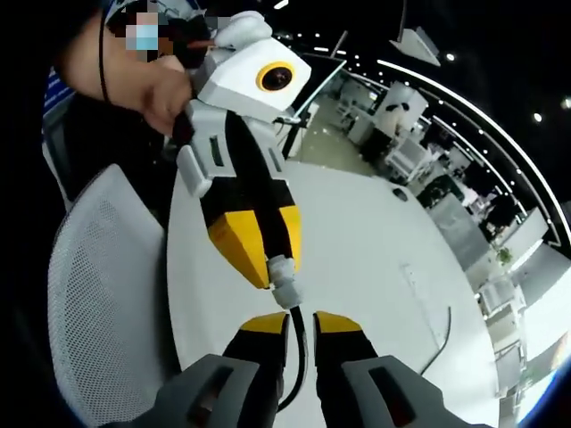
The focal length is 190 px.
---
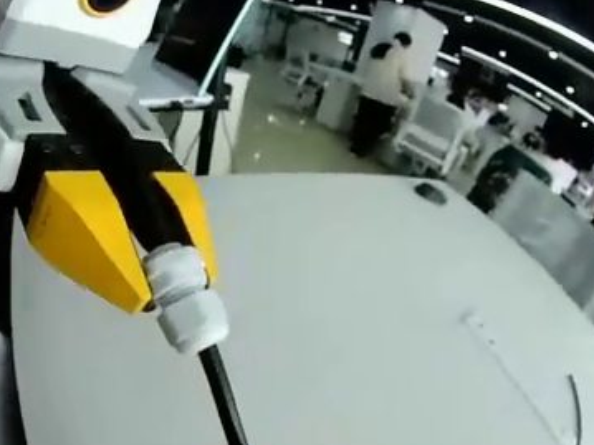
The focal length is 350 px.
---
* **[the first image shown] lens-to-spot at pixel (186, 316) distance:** 21.9cm.
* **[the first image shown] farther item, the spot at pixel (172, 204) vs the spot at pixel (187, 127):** The spot at pixel (172, 204).
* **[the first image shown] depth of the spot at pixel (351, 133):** 354.1cm.
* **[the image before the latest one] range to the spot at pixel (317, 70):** 44.4cm.
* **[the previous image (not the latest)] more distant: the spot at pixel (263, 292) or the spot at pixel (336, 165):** The spot at pixel (336, 165).
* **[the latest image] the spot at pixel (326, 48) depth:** 498.7cm.
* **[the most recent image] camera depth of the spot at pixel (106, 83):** 14.8cm.
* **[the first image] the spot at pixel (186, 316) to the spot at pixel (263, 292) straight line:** 13.3cm.
